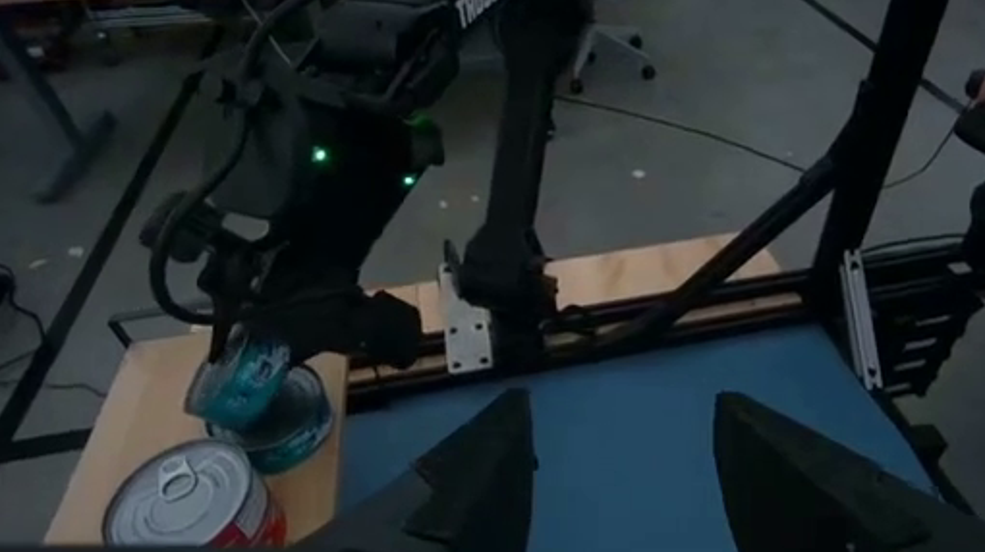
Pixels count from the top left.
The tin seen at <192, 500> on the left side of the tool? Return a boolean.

True

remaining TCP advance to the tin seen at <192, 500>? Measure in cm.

21.5

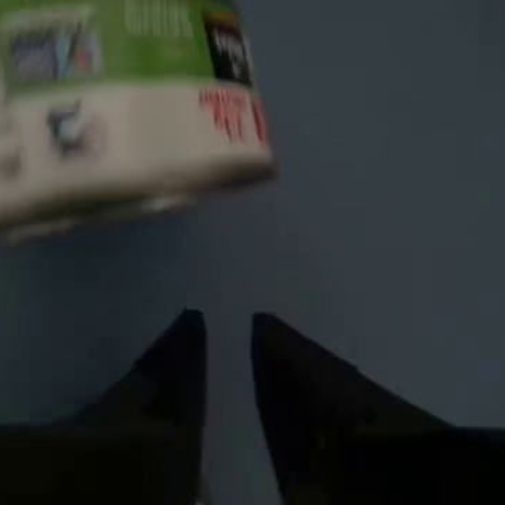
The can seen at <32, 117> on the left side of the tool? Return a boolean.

True

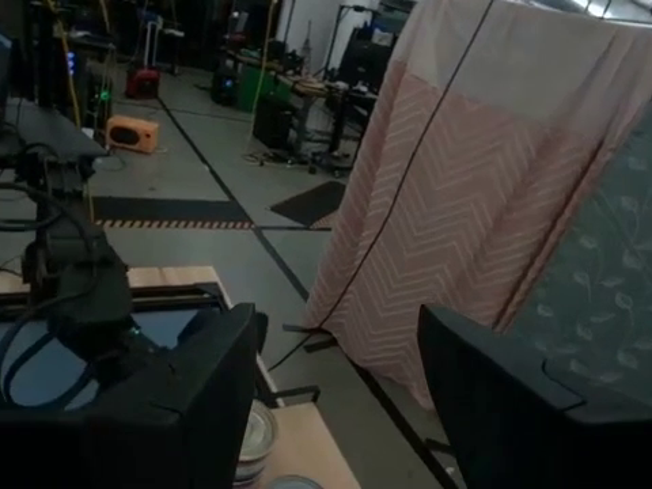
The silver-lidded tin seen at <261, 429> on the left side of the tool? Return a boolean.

True

